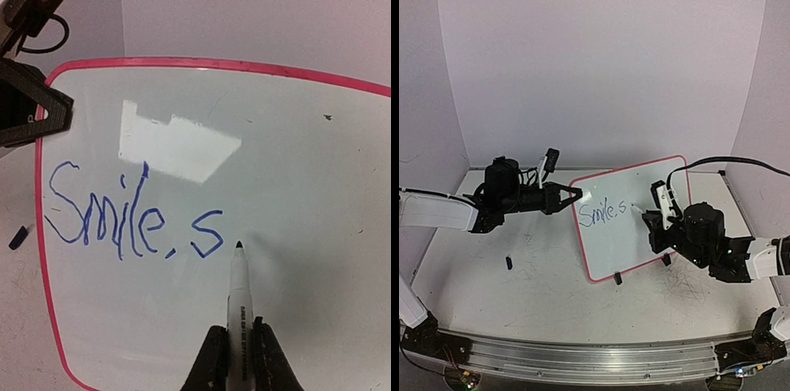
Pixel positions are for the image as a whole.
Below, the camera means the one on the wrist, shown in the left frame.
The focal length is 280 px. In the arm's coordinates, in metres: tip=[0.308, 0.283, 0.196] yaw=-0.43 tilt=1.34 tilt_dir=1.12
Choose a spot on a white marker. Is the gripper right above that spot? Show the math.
White marker: at (240, 297)
Where the gripper would land: (244, 337)
Gap right in the image ≈ -0.001 m
Gap up in the image ≈ 0.017 m
Image right, in the arm's axes = (cos(yaw), sin(yaw)) = (cos(-0.43), sin(-0.43)) = (0.909, -0.417)
Image up, in the arm's axes = (-sin(yaw), cos(yaw)) = (0.417, 0.909)
Move = gap right × image right + gap up × image up = -0.001 × (0.909, -0.417) + 0.017 × (0.417, 0.909) = (0.006, 0.016) m
New position = tip + move = (0.308, 0.283) + (0.006, 0.016) = (0.314, 0.299) m
Length of the move = √(0.006² + 0.016²) = 0.017 m
Lined up (within 0.02 m)? 0.017 < 0.02, so yes
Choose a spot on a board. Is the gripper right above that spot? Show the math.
Board: at (367, 204)
Where the gripper would land: (244, 337)
Gap right in the image ≈ 0.072 m
Gap up in the image ≈ 0.074 m
Image right, in the arm's axes = (cos(yaw), sin(yaw)) = (cos(-0.43), sin(-0.43)) = (0.909, -0.417)
Image up, in the arm's axes = (-sin(yaw), cos(yaw)) = (0.417, 0.909)
Move = gap right × image right + gap up × image up = 0.072 × (0.909, -0.417) + 0.074 × (0.417, 0.909) = (0.096, 0.037) m
New position = tip + move = (0.308, 0.283) + (0.096, 0.037) = (0.404, 0.320) m
Length of the move = √(0.096² + 0.037²) = 0.103 m
Lined up (within 0.02 m)? 0.103 ≥ 0.02, so no
